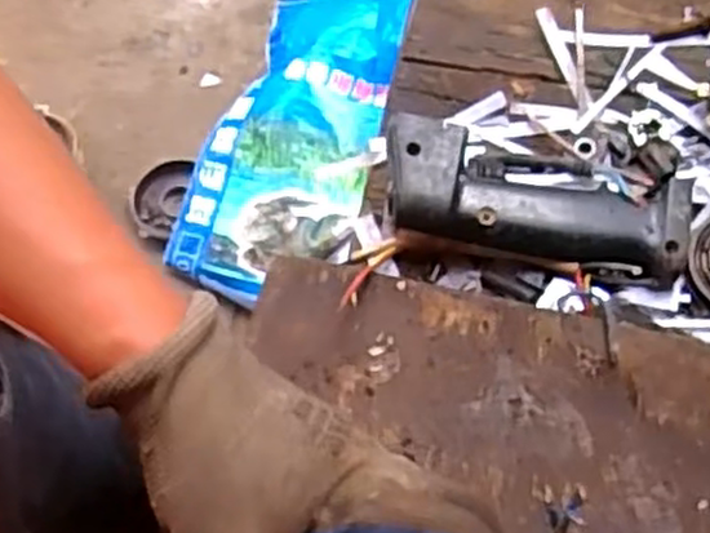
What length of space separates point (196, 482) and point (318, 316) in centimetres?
21.9

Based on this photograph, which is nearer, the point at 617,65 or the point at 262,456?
the point at 262,456

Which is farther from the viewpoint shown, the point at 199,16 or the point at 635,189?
the point at 199,16

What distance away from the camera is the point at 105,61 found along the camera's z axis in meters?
1.68

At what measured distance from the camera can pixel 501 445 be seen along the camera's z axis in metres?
0.48

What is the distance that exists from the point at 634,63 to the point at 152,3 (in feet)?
4.30

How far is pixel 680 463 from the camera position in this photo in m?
0.47

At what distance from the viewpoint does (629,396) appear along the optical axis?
0.48 meters

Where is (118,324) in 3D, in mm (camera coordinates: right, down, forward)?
(-81, 21, 324)

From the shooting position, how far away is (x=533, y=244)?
0.51 metres

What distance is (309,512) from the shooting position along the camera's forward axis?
1.000ft

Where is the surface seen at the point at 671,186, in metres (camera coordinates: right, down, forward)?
(0.184, -0.046, 0.519)

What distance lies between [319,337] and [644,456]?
0.19m

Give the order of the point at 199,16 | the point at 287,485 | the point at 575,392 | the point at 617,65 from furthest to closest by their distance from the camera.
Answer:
the point at 199,16
the point at 617,65
the point at 575,392
the point at 287,485

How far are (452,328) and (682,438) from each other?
139 millimetres

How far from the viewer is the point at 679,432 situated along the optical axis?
0.48 metres

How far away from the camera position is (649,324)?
507 mm

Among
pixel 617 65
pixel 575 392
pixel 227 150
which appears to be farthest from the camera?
pixel 227 150

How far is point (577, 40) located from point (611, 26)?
0.03 meters

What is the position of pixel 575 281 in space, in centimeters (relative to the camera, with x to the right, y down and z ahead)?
(12.7, 0.9, 51.8)

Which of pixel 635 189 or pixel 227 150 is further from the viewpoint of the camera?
pixel 227 150

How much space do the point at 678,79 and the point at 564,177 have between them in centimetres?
10.5

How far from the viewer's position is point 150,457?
1.055 feet
